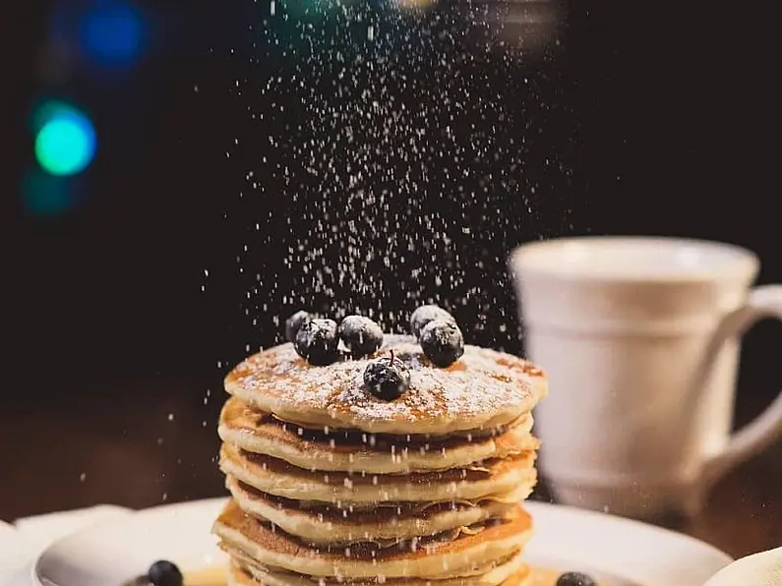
What's the blueberry on plate at (387, 378)'s width in millimetres? No need to be exact. Reply in plain English.
Probably around 15 millimetres.

How much distance lies between the blueberry on plate at (387, 378) and the pancake at (413, 412), point to point in millimetres? No need to be exact. Reply in plain English.
Close to 14 millimetres.

How much distance separates the camera from the pancake at (413, 412) in millimetres? No need to be exact. Reply in plain English.
Somewhere near 626 millimetres.

In the real world, how long is the pancake at (413, 412) in millimetres? No need to be exact. Reply in plain English.
It's about 106 millimetres long.

